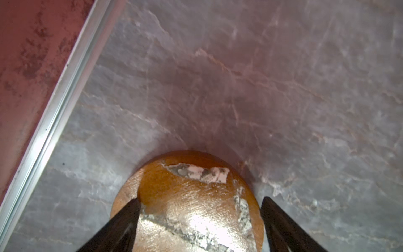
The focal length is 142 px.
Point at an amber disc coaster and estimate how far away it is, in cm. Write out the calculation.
Pixel: (191, 207)
Opposite edges: (114, 201), (256, 201)
Size in the image = 256 − 114 = 142 px
Real size ≈ 9.5 cm
Distance from the camera = focal length × real size / size in the image = 142 × 9.5 / 142 = 9.5 cm
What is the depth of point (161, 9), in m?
0.094
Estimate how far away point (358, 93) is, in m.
0.098
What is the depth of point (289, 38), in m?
0.095
